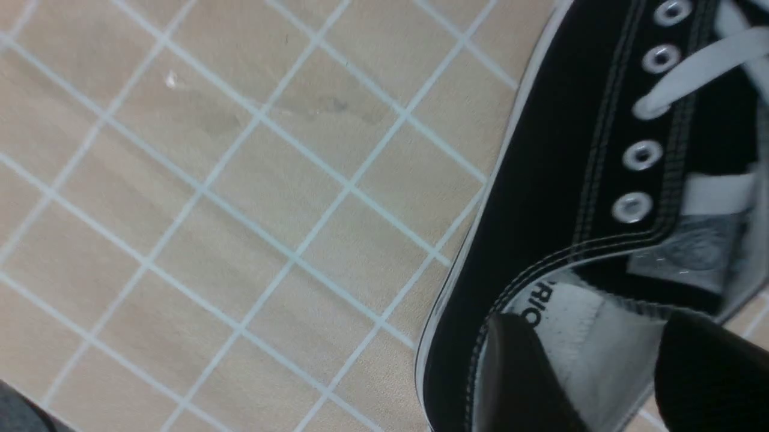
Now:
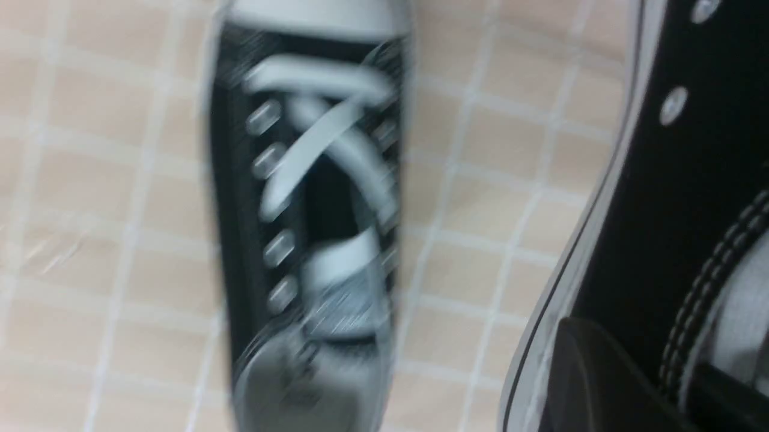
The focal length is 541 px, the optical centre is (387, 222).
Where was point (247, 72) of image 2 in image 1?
out of view
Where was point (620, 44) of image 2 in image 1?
out of view
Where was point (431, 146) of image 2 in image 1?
hidden
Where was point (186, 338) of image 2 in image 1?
[409, 247]
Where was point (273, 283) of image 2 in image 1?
[626, 189]
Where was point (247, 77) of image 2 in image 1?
out of view
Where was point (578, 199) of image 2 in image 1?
out of view
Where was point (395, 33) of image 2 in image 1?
out of view
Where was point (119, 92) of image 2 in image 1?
out of view
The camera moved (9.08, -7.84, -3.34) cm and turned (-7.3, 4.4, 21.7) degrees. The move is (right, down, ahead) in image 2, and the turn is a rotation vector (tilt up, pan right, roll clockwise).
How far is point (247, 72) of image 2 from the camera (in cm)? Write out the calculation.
In image 1: out of view, so can't triangulate
Depth ≈ 21.5 cm
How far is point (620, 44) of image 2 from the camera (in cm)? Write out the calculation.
In image 1: out of view, so can't triangulate
Depth ≈ 29.4 cm
